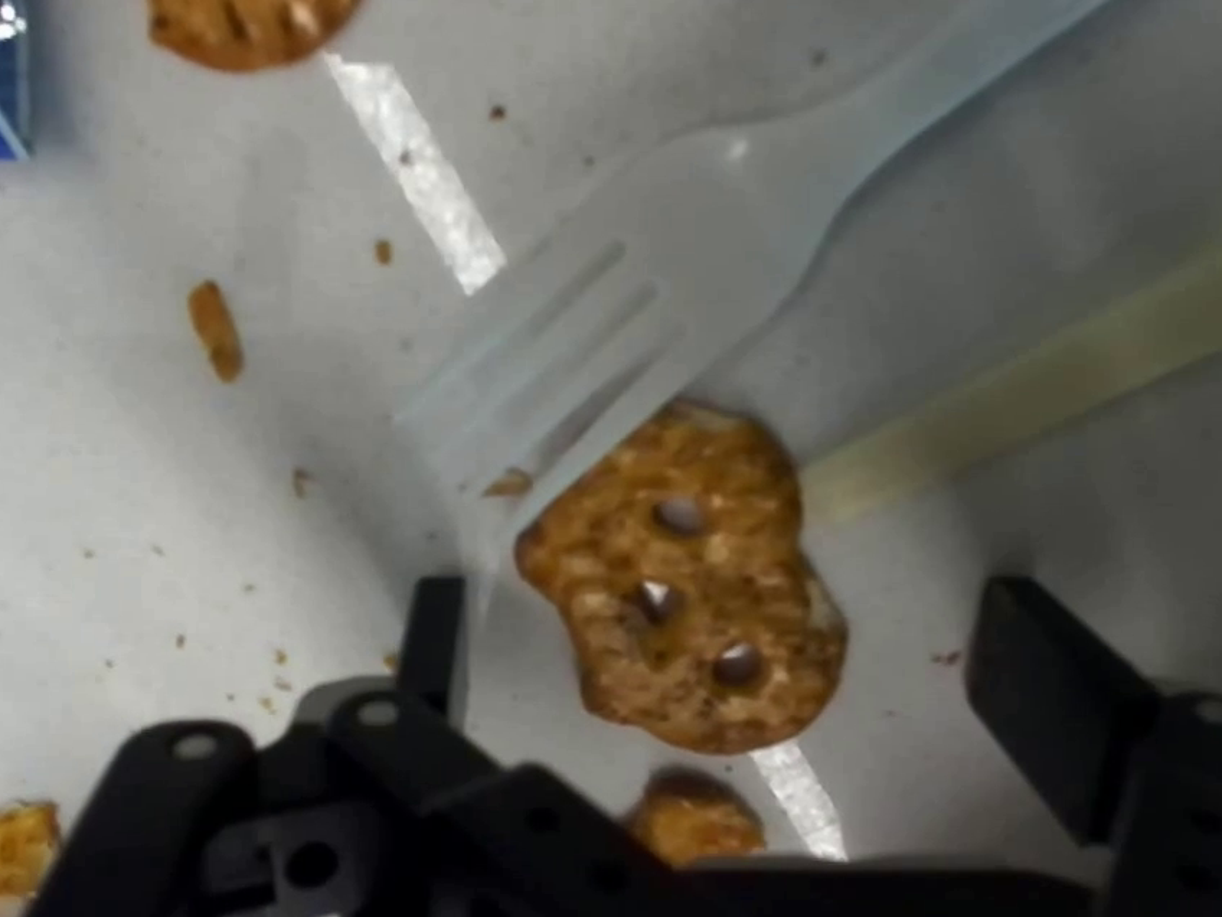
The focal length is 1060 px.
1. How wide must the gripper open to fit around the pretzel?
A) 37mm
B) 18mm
A) 37mm
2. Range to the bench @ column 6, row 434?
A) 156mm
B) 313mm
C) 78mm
A) 156mm
